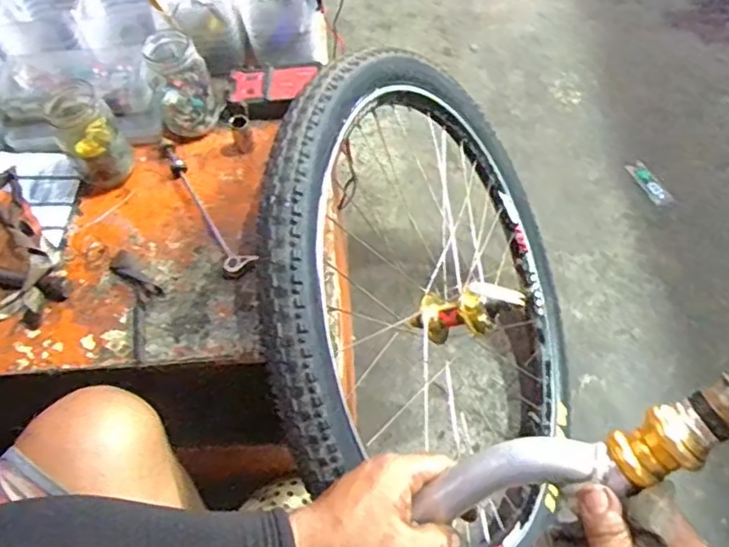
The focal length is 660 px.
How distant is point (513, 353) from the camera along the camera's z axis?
108.0cm

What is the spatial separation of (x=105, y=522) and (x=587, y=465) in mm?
328

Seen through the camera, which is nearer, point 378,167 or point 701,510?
point 701,510

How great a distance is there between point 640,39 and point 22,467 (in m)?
1.445

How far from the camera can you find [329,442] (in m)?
0.533

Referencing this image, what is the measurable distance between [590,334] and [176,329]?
71.7cm

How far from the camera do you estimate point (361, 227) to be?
126.7cm

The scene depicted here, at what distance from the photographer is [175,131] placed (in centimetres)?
71.7

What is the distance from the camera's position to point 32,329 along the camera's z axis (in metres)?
0.616

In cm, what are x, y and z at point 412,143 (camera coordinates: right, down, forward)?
(9.4, -25.8, 130.3)

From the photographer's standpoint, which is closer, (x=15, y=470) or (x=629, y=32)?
(x=15, y=470)

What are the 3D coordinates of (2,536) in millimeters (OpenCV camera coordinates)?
(-236, 171, 423)

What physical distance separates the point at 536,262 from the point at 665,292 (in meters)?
0.263

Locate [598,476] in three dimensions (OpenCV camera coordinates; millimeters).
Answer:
(152, 132, 430)

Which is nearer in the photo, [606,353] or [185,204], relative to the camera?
[185,204]

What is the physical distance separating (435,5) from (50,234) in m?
1.168

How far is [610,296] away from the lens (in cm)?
113.1

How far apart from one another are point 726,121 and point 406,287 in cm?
74.2

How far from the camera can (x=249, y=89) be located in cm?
73.4

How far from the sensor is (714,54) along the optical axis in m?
1.425

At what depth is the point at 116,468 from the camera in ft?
1.605

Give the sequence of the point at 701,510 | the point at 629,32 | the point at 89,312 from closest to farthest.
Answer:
the point at 89,312 < the point at 701,510 < the point at 629,32

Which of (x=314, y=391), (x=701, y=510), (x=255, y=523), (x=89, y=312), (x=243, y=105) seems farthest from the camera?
(x=701, y=510)
